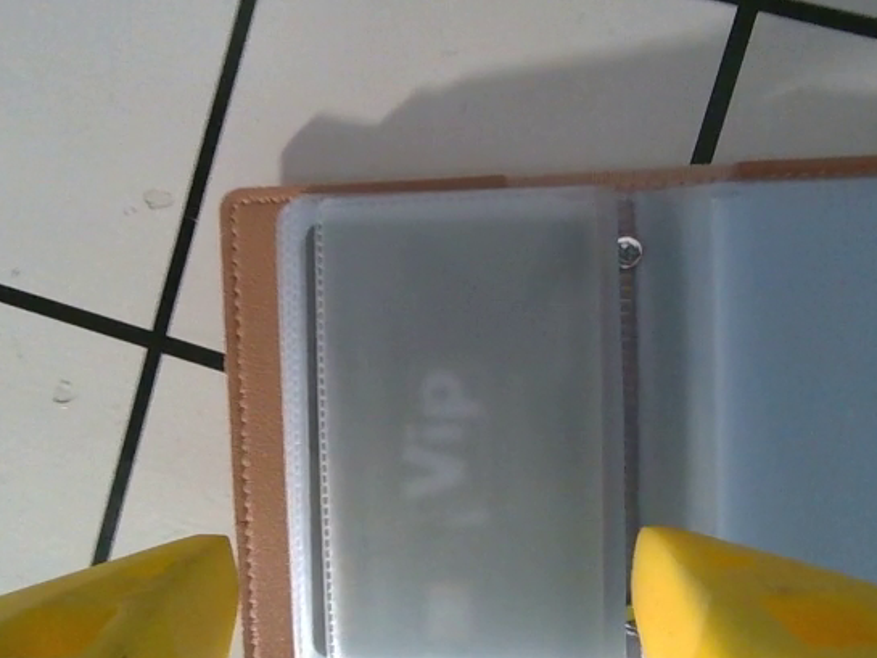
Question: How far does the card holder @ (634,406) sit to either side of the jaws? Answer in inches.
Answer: 1.6 inches to the right to line up with the card holder @ (634,406).

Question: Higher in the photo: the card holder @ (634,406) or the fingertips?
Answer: The card holder @ (634,406) is higher in the photo.

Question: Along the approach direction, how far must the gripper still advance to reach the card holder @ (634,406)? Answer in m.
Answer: That'd be 0.035 metres.

